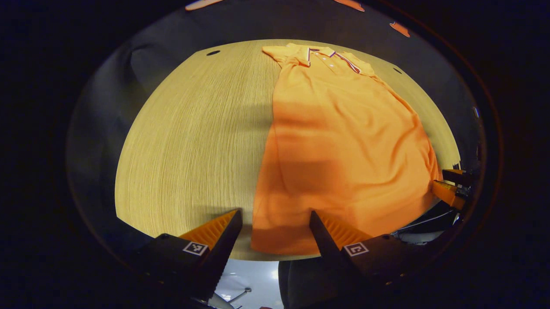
* **the point at [332, 105] distance from viewpoint:** 195 mm.
* **distance camera to the point at [305, 77]:** 230 mm.
* **the point at [257, 231]/the point at [367, 96] farther from lens:** The point at [367, 96].
